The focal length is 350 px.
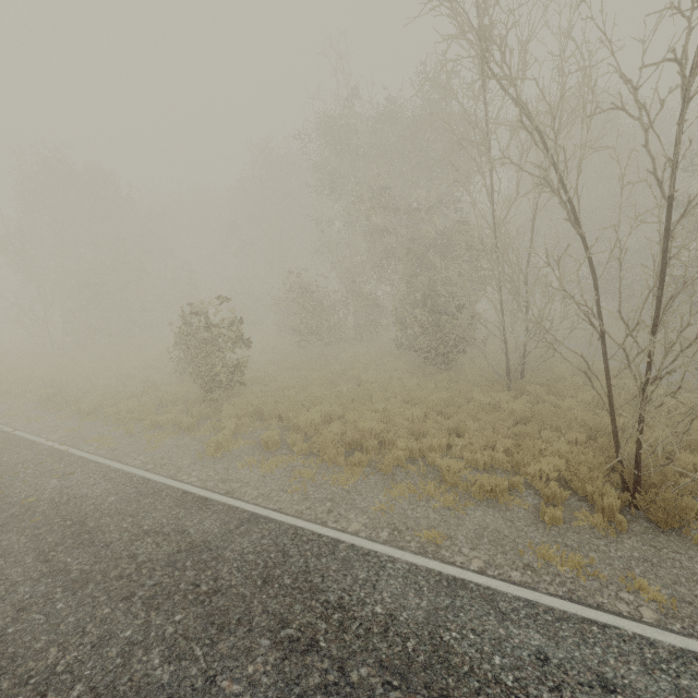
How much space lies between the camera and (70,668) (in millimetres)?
3734

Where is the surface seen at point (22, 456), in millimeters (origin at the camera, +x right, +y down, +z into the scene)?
(-8263, 2717, 8828)

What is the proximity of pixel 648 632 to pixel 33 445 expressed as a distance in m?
13.2

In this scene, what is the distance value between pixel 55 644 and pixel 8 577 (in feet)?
5.85

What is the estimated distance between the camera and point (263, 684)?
3.51 meters

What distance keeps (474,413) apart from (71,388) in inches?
624

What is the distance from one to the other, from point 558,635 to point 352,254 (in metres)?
19.2

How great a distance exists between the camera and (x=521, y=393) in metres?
12.4

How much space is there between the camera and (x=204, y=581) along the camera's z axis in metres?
4.79

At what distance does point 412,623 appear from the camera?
4109mm

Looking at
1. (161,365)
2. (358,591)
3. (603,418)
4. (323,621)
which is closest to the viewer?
(323,621)

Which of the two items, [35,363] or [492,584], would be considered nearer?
[492,584]

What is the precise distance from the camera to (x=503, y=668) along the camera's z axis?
360 centimetres

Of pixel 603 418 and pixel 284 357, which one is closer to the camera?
pixel 603 418

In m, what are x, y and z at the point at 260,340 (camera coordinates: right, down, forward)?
(-6.40, -0.59, 25.12)

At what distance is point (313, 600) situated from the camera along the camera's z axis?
4453 mm

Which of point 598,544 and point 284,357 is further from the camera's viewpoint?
point 284,357

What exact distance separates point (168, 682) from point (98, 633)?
1230mm

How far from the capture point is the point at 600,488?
6.35 metres

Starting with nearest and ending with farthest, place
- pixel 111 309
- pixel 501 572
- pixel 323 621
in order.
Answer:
1. pixel 323 621
2. pixel 501 572
3. pixel 111 309

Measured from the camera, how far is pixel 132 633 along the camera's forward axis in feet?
13.4

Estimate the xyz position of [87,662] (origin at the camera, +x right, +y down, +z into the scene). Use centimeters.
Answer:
(-283, 340, 378)
